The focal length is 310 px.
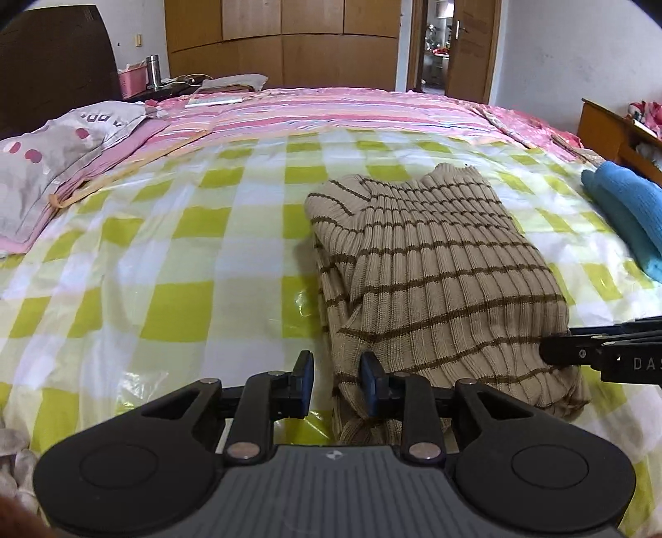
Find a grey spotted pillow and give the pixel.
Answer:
(50, 166)

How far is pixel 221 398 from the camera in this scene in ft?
0.30

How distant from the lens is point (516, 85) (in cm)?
208.1

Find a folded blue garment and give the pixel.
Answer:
(622, 210)

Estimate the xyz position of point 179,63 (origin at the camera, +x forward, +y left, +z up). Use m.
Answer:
(1.603, 1.123, 1.633)

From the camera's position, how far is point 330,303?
0.19 metres

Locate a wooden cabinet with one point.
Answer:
[612,128]

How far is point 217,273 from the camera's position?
0.807 feet

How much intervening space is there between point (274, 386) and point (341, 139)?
0.51 m

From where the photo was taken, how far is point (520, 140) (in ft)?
2.11

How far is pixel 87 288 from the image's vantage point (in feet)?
0.78

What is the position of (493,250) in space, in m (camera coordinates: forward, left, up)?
(0.199, -0.114, 0.027)

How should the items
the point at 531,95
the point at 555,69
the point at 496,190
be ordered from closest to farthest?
the point at 496,190, the point at 555,69, the point at 531,95

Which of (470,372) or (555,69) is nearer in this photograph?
(470,372)

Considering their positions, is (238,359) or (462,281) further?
(238,359)

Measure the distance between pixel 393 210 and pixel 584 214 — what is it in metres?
0.38

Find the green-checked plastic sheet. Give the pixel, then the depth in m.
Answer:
(166,265), 0.250 m

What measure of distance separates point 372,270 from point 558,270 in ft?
0.76

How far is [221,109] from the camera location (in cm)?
81.4

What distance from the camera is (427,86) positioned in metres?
3.75

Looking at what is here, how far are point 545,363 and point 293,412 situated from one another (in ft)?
0.49
